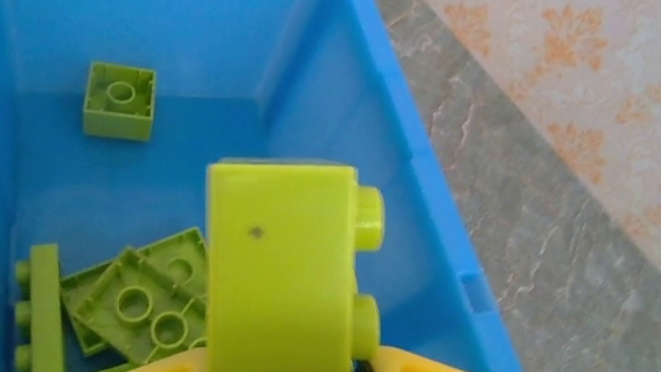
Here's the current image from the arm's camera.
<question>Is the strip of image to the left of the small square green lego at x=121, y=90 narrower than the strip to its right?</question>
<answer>yes</answer>
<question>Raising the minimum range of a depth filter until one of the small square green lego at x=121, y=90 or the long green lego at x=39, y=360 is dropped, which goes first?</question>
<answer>the long green lego</answer>
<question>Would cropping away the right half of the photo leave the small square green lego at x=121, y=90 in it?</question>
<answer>yes</answer>
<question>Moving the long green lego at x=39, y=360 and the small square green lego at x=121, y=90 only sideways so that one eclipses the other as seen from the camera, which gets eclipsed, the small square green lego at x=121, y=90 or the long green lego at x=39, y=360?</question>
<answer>the small square green lego</answer>
